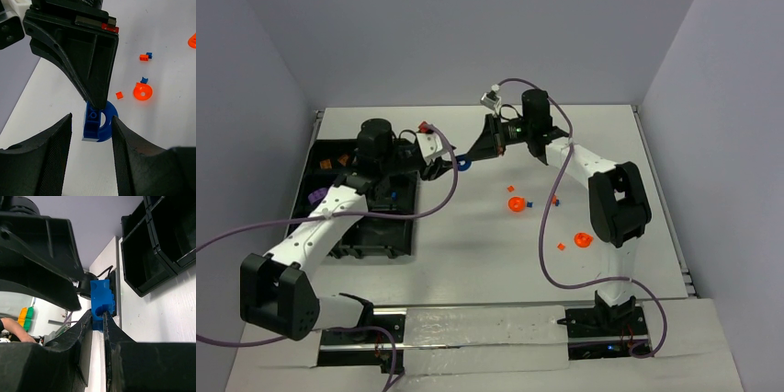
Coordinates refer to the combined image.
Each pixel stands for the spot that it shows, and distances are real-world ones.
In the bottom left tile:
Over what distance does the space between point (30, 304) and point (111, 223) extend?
89.18 inches

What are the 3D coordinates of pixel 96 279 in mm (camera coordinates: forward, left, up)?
(568, 5, 51)

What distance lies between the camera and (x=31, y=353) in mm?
33

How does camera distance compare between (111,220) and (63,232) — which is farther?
(111,220)

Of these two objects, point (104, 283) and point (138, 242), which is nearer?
point (104, 283)

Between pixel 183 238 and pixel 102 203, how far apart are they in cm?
38.3

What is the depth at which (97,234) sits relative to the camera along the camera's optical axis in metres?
0.755

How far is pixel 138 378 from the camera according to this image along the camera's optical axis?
29 millimetres

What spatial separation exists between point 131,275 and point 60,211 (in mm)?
445

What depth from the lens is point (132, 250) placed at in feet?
1.596

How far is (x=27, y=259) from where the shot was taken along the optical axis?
19.2 cm

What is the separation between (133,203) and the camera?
24.17 inches

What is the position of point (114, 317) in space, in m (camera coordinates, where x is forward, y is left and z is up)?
(0.564, -0.057, -0.081)

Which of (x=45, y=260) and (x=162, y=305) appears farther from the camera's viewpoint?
(x=162, y=305)

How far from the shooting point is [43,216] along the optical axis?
164mm

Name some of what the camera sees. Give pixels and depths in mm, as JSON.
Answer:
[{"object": "blue lego", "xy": [101, 296], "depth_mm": 144}]

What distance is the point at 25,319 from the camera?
220.3cm
